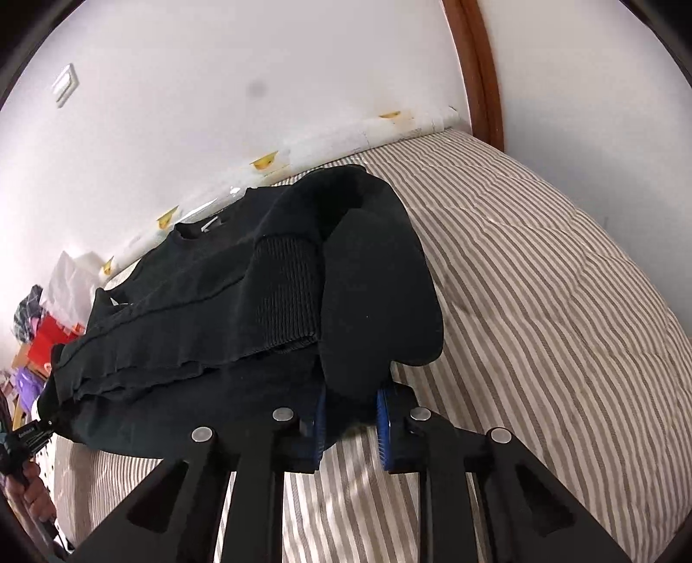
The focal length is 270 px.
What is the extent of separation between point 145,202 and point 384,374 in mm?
645

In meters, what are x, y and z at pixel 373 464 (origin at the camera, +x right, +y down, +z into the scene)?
(0.012, 0.098, 0.127)

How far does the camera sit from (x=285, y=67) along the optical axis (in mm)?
349

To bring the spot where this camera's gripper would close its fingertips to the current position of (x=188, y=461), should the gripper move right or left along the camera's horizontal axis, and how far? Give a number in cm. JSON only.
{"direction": "left", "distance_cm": 4.6}

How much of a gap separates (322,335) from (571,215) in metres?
0.279

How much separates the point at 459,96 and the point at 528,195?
0.360m

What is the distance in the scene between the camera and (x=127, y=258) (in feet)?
1.630

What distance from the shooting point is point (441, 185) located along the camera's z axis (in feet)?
0.959

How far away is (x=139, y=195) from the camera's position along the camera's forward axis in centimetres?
44.1

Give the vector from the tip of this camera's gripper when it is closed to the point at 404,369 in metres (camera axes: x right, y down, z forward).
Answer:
(0.033, 0.013, 0.033)

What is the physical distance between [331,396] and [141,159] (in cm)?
61.3

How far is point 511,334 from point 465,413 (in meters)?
0.062

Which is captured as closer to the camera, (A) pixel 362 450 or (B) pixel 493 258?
(A) pixel 362 450

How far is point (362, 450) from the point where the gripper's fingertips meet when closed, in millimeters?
56

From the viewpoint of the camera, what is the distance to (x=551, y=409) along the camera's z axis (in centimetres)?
11.2

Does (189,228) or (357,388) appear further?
(189,228)

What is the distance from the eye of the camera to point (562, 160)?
321 mm

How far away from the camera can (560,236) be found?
7.48 inches

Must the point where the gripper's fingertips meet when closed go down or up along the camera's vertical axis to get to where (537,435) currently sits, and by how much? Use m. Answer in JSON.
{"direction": "down", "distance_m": 0.045}

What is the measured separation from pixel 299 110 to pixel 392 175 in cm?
24.8

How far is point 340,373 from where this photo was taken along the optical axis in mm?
109

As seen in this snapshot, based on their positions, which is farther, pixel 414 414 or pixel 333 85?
pixel 333 85

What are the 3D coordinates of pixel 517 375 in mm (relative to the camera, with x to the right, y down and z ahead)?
(102, 52, 134)

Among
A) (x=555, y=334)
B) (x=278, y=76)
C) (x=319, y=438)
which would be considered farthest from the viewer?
(x=278, y=76)

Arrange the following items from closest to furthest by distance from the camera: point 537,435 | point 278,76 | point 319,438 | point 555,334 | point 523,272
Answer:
point 319,438 → point 537,435 → point 555,334 → point 523,272 → point 278,76

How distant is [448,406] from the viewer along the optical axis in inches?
5.43

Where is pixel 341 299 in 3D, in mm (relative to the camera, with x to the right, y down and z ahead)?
(-4, 4, 115)
